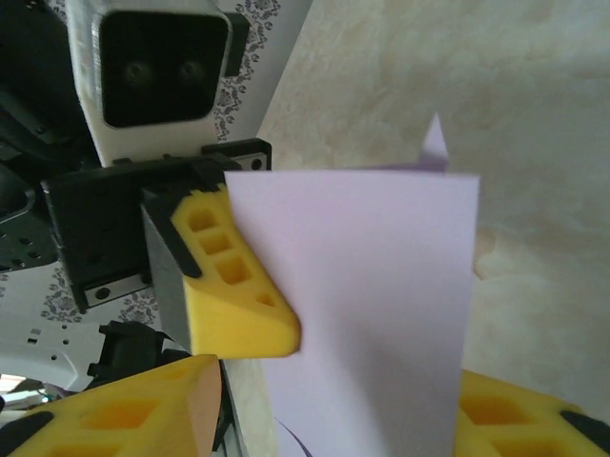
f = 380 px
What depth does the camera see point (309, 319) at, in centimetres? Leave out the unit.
10.3

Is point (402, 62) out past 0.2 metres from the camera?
yep

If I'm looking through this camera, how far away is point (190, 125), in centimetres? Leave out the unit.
14.8

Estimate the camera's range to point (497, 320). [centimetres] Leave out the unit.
18.9

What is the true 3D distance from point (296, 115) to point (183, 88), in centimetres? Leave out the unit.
40.6

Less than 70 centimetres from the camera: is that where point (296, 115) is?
yep

